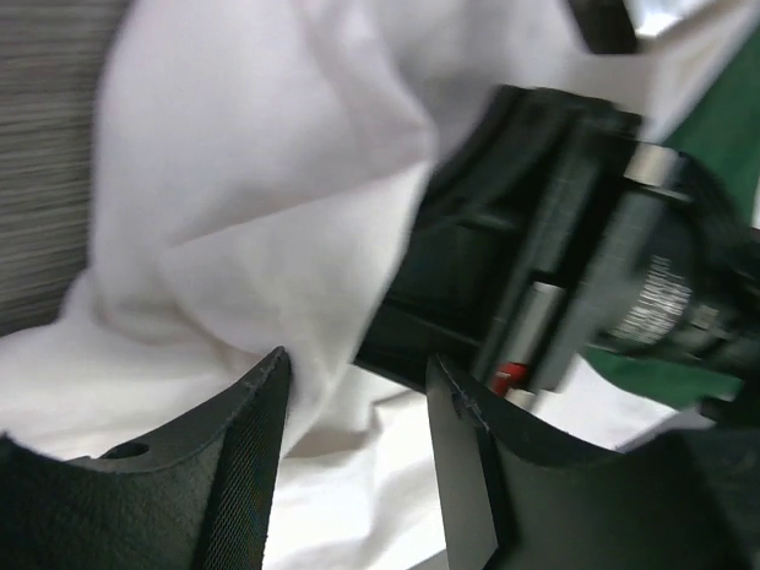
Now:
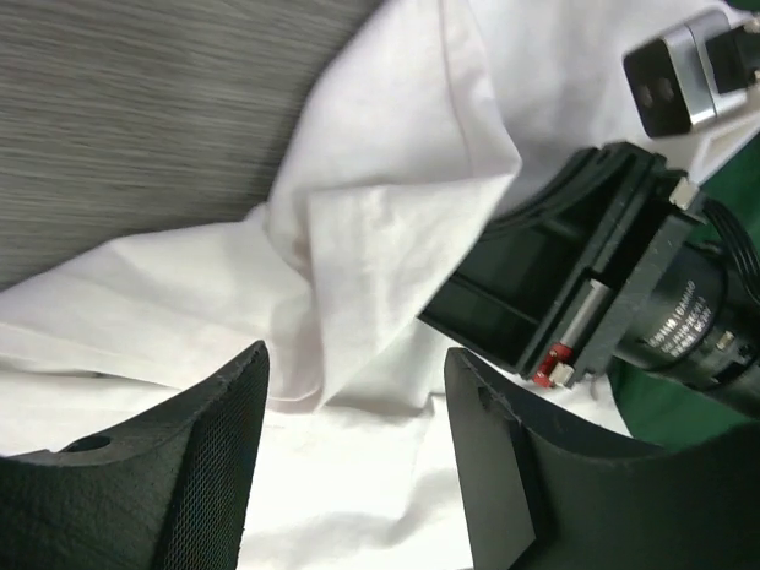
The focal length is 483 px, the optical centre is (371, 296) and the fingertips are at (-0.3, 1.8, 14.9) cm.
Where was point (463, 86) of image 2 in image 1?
[328, 26]
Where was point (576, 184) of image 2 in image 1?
[503, 158]
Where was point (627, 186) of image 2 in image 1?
[568, 156]
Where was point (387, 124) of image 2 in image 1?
[232, 105]
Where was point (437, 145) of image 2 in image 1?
[309, 121]
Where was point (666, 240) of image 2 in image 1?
[627, 225]
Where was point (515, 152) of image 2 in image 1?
[421, 114]
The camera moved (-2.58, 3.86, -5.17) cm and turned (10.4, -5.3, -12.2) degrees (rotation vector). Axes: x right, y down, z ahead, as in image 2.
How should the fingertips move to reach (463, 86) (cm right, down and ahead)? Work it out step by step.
Match in image 1: (328, 26)
Lens distortion: small
Corrected for the turn = (328, 26) rotated by (-10.4, 5.3, 12.2) degrees = (419, 133)
Shift in y = 133 - 86 = 47 px
Pixels from centre = 133 - 296 = -163 px
Depth = (focal length · move down - pixels from centre · move ahead) / shift = (483 · 3.86 - (-163) · (-5.17)) / 47 = (1864.38 - 842.71) / 47 = 1021.67 / 47 = 21.7 cm
Right of the camera = (x - centre x) · depth / focal length = (463 - 371) · 21.7 / 483 = 4.1 cm
Down from the camera = (y - centre y) · depth / focal length = (86 - 296) · 21.7 / 483 = -9.4 cm
From the fingertips = (right, down, depth) - fingertips = (4.1, -9.4, 21.7) - (-0.3, 1.8, 14.9) = (4.4, -11.2, 6.8) cm
If I closed now, would that point be between the fingertips? no
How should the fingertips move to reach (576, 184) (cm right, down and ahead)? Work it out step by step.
Match in image 1: (503, 158)
Lens distortion: small
Corrected for the turn = (503, 158) rotated by (-10.4, 5.3, 12.2) degrees = (565, 281)
Shift in y = 281 - 184 = 97 px
Pixels from centre = 281 - 296 = -15 px
Depth = (focal length · move down - pixels from centre · move ahead) / shift = (483 · 3.86 - (-15) · (-5.17)) / 97 = (1864.38 - 77.55) / 97 = 1786.83 / 97 = 18.4 cm
Right of the camera = (x - centre x) · depth / focal length = (576 - 371) · 18.4 / 483 = 7.8 cm
Down from the camera = (y - centre y) · depth / focal length = (184 - 296) · 18.4 / 483 = -4.3 cm
From the fingertips = (right, down, depth) - fingertips = (7.8, -4.3, 18.4) - (-0.3, 1.8, 14.9) = (8.1, -6.1, 3.5) cm
If I closed now, would that point be between the fingertips? no
